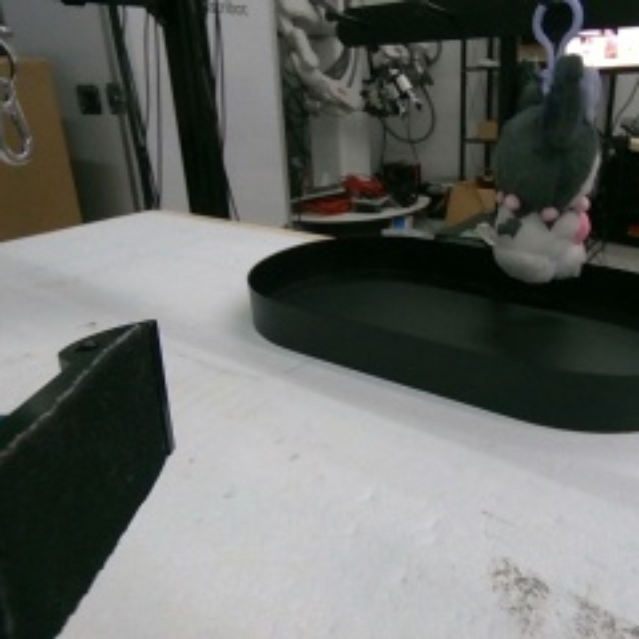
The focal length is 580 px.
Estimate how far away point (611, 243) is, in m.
2.74
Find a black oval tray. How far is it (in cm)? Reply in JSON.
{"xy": [587, 352], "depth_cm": 33.0}
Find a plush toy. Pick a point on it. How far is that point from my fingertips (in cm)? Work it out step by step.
Where the fingertips would meet: pixel (426, 352), depth ≈ 11.2 cm
Plush toy: pixel (547, 153), depth ≈ 31.6 cm
Forward = object depth − fingertip depth = 31.6 − 11.2 = 20.4 cm
Right of the fingertips ≈ 8.2 cm
Down from the fingertips ≈ -9.7 cm
Distance = √(forward² + right² + down²) = √(20.4² + 8.2² + (-9.7)²) = 24.0 cm
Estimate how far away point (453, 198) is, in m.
2.86
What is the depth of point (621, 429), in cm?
25.5
